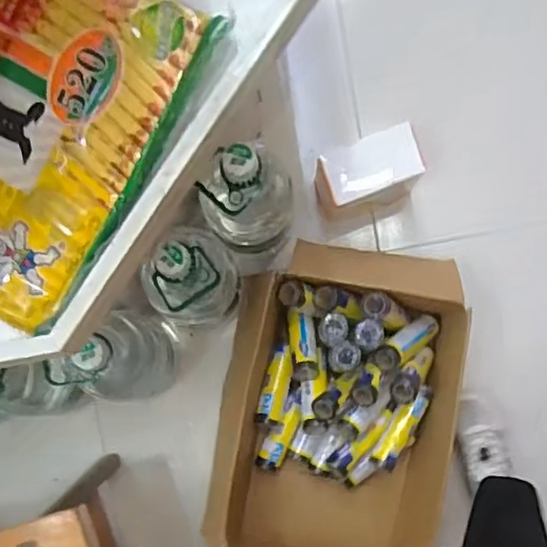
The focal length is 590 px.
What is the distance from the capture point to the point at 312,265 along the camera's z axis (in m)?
1.082

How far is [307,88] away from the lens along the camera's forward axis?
122.6 centimetres

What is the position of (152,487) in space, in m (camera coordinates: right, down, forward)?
(-0.241, 0.424, 1.093)

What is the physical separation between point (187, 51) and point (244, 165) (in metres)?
0.208

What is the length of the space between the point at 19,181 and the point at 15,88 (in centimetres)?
9.4

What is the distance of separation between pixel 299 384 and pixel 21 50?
64.4 centimetres

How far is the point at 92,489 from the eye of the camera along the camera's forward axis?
3.318ft

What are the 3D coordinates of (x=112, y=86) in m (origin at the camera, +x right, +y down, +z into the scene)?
(-0.164, -0.178, 0.671)

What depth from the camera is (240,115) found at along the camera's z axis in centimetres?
110.0

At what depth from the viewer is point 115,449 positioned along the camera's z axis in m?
1.111

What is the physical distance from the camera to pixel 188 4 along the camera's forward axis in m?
0.715

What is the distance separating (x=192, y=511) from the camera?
1083 mm

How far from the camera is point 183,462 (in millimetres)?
1104

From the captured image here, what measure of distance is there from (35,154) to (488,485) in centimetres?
78.2

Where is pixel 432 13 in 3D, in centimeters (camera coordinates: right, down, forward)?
(36.2, -55.3, 151.0)

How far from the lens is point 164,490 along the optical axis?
3.570 ft

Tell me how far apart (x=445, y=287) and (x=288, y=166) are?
0.397 meters

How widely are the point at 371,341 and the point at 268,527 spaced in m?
0.434
